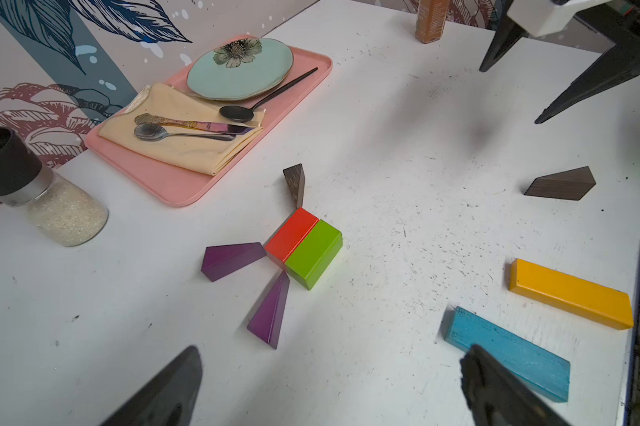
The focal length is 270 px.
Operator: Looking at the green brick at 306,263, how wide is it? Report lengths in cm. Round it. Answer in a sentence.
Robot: For the green brick at 306,263, the width is 4 cm.
